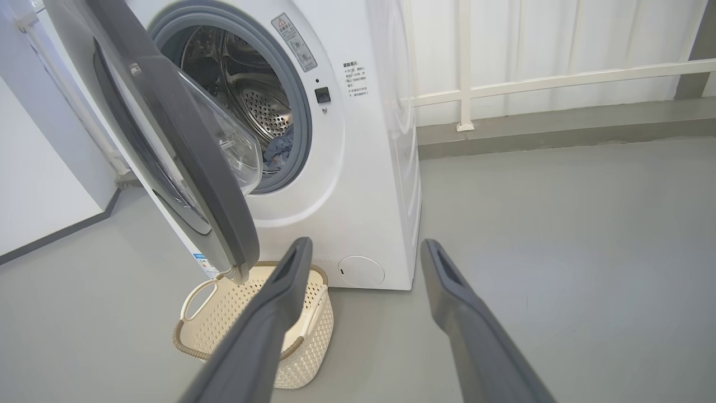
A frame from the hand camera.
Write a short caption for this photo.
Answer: Gripper facing an open front-loading washer
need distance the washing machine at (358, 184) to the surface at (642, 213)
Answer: I get 745 millimetres.
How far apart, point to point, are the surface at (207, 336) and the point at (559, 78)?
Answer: Looks like 1380 millimetres.
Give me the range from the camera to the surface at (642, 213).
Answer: It's roughly 670 millimetres from the lens.
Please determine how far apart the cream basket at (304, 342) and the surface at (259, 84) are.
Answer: It comes to 660 millimetres.
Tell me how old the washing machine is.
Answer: I can't tell the washing machine's age from this photo.
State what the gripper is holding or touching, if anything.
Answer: The gripper is open and isn't holding anything.
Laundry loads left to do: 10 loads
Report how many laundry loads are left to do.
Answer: 10 loads
